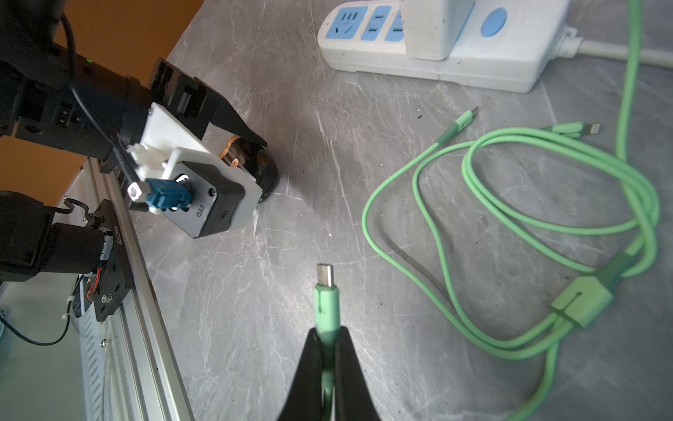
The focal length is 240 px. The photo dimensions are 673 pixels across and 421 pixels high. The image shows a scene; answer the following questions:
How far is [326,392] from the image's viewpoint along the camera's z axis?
8.0cm

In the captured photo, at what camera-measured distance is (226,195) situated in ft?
0.422

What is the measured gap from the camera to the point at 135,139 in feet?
0.536

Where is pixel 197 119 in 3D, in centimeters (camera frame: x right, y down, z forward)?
(-10.2, -6.2, 18.2)

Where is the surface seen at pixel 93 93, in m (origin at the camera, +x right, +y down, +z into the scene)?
(-0.145, -0.064, 0.144)

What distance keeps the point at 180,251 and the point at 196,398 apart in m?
0.147

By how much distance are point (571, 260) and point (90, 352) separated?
0.519 m

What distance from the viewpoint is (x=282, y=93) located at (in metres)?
0.282

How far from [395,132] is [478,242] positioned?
102 mm

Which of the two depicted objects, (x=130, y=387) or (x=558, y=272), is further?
(x=130, y=387)

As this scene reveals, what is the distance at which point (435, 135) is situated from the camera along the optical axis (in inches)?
7.24

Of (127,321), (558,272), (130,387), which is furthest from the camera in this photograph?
(127,321)

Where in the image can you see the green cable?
(510, 218)

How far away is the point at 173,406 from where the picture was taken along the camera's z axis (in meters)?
0.232

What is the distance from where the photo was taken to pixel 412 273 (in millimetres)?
165

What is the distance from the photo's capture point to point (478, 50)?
6.22 inches

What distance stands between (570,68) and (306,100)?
0.213m

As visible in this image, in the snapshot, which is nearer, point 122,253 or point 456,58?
point 456,58
